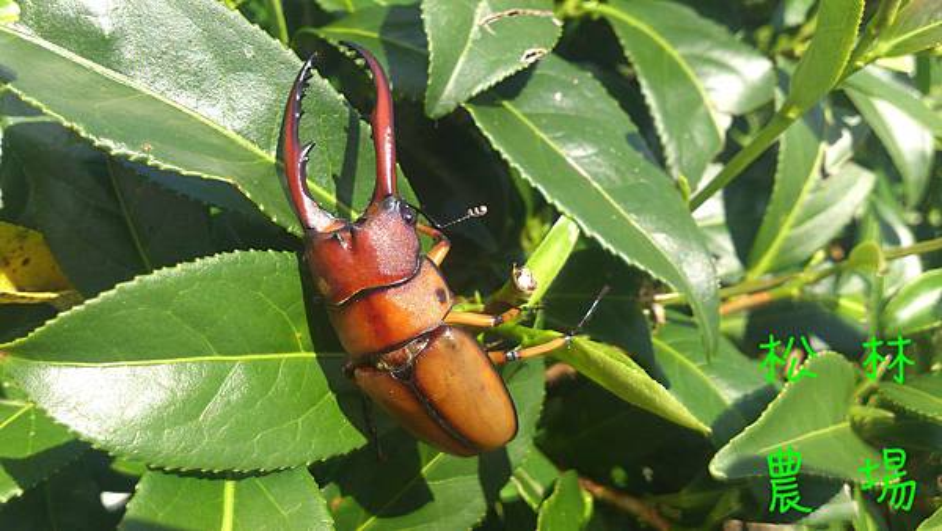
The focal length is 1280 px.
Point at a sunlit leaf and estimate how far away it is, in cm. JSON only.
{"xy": [598, 176], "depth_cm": 20.4}
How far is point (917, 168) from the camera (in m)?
0.239
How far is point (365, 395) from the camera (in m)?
0.185
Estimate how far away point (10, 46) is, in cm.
16.3
